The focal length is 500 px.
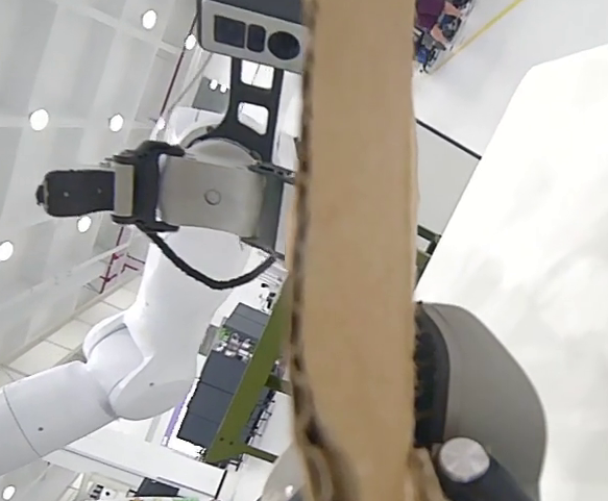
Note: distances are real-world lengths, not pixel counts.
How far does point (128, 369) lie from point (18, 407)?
13.5 centimetres

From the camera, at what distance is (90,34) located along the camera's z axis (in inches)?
252.40

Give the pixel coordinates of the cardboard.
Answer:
[355, 173]

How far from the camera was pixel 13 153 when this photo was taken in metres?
6.074

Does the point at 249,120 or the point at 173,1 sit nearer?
the point at 249,120

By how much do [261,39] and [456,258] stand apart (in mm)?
370

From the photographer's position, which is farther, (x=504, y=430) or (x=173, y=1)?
(x=173, y=1)

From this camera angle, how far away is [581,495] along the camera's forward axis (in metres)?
0.216

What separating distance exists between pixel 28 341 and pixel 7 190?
1938 millimetres

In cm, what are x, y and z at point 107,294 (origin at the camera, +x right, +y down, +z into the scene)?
(-275.1, 65.1, 764.1)

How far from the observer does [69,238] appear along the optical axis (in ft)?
24.123

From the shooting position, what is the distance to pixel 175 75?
7.842 metres

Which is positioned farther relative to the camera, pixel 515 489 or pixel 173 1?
pixel 173 1

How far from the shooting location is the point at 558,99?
0.484m

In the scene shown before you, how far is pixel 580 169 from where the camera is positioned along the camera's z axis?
1.231 feet

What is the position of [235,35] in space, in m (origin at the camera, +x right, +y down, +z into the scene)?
(-0.037, -0.115, 0.302)

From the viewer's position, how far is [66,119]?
659.1 centimetres

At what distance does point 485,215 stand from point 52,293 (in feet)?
24.499
